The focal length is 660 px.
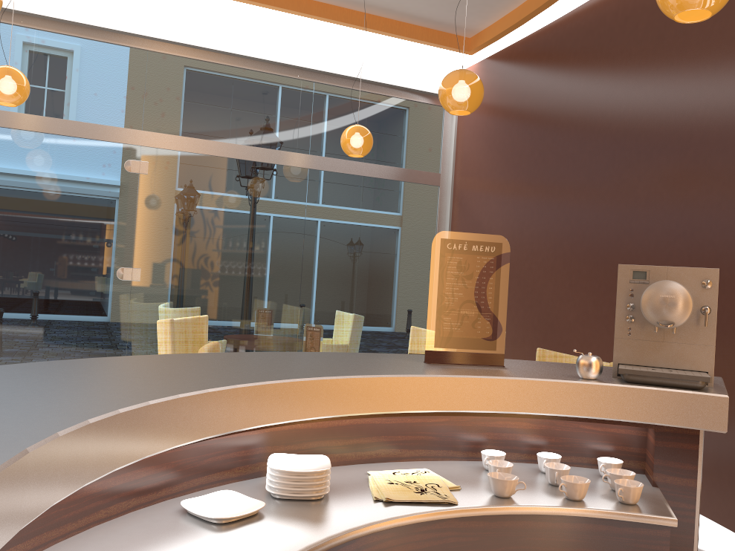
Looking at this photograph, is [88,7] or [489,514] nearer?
[489,514]

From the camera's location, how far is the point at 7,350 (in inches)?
225

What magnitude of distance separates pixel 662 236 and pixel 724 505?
1.71 m

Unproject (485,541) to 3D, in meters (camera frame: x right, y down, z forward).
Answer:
(0.28, 0.64, 1.58)

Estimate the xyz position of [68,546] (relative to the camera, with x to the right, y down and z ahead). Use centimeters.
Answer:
(-54, 49, 120)

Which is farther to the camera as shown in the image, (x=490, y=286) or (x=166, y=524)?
(x=490, y=286)

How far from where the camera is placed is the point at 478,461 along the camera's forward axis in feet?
6.52

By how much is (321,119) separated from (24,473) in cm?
631

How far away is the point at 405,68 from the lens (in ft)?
23.3

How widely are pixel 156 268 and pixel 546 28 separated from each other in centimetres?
422

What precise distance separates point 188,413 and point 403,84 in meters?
6.33

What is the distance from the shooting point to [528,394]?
182cm

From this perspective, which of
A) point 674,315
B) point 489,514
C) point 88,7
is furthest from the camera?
point 88,7

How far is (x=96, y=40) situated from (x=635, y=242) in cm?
493

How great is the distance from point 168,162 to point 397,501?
17.4 feet

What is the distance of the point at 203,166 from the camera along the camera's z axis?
20.8 feet

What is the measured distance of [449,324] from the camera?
2.06 m

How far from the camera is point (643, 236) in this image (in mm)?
4627

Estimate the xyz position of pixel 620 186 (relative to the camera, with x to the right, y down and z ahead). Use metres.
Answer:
(1.88, -0.67, 4.91)

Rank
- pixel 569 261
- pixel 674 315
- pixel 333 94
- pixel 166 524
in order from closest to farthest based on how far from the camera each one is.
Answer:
pixel 166 524 < pixel 674 315 < pixel 569 261 < pixel 333 94

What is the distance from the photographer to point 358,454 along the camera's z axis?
187 centimetres

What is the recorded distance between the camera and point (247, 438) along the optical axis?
1.65 m
